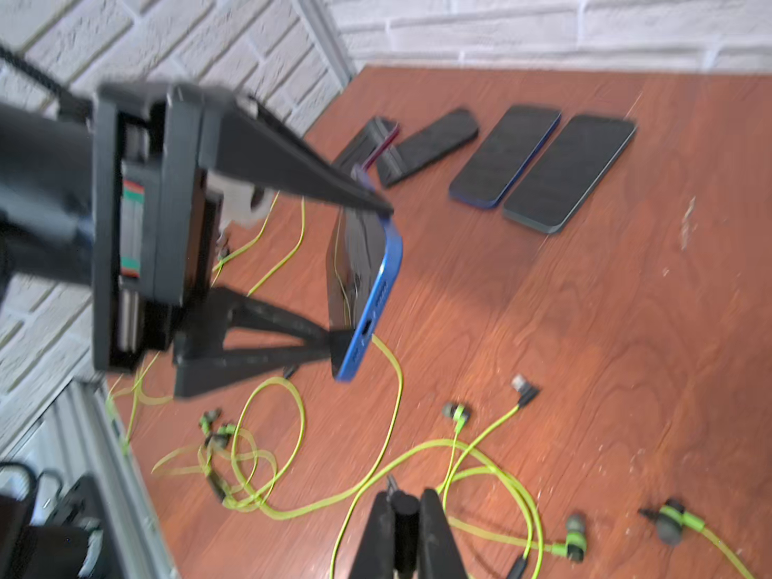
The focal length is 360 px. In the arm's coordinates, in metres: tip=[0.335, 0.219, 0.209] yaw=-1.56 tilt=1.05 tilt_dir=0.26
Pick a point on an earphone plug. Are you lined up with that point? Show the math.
Earphone plug: at (405, 520)
Going straight down, the gripper lands at: (410, 513)
Gap right in the image ≈ 0.005 m
Gap up in the image ≈ -0.002 m
Image right, in the arm's axes = (cos(yaw), sin(yaw)) = (cos(-1.56), sin(-1.56)) = (0.011, -1.000)
Image up, in the arm's axes = (-sin(yaw), cos(yaw)) = (1.000, 0.011)
Move = gap right * image right + gap up * image up = 0.005 * (0.011, -1.000) + (-0.002) * (1.000, 0.011) = (-0.002, -0.005) m
Target = tip + move = (0.335, 0.219) + (-0.002, -0.005) = (0.333, 0.214) m
Distance to move = sqrt((-0.002)^2 + (-0.005)^2) = 0.005 m
Lined up (within 0.02 m)? 0.005 < 0.02, so yes
